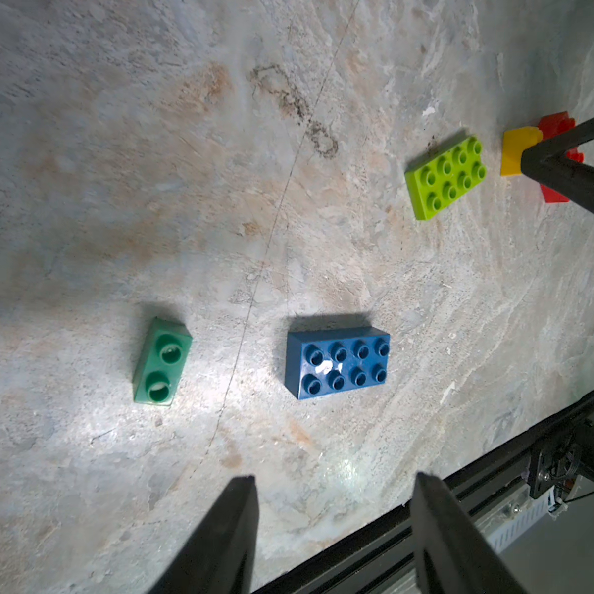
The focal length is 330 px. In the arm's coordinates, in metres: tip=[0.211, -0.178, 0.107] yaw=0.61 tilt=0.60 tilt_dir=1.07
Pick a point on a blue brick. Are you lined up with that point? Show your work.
Blue brick: pixel (334, 360)
Going straight down, the gripper lands at: (235, 366)
Error right in the picture ~ 0.050 m
Error up in the picture ~ -0.001 m
Picture right, in the arm's axes = (cos(yaw), sin(yaw)) = (cos(0.61), sin(0.61)) = (0.820, 0.573)
Picture up, in the arm's axes = (-sin(yaw), cos(yaw)) = (-0.573, 0.820)
Move = error right * picture right + error up * picture up = 0.050 * (0.820, 0.573) + (-0.001) * (-0.573, 0.820) = (0.042, 0.028) m
Target = tip + move = (0.211, -0.178) + (0.042, 0.028) = (0.253, -0.150) m
Distance to move = sqrt(0.042**2 + 0.028**2) = 0.050 m
Lined up (within 0.02 m)? 0.050 >= 0.02, so no
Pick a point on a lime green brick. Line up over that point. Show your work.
Lime green brick: pixel (453, 172)
Going straight down, the gripper lands at: (235, 366)
Error right in the picture ~ 0.149 m
Error up in the picture ~ 0.101 m
Picture right, in the arm's axes = (cos(yaw), sin(yaw)) = (cos(0.61), sin(0.61)) = (0.820, 0.573)
Picture up, in the arm's axes = (-sin(yaw), cos(yaw)) = (-0.573, 0.820)
Move = error right * picture right + error up * picture up = 0.149 * (0.820, 0.573) + 0.101 * (-0.573, 0.820) = (0.064, 0.168) m
Target = tip + move = (0.211, -0.178) + (0.064, 0.168) = (0.275, -0.010) m
Distance to move = sqrt(0.064**2 + 0.168**2) = 0.180 m
Lined up before the move (within 0.02 m)? 0.180 >= 0.02, so no
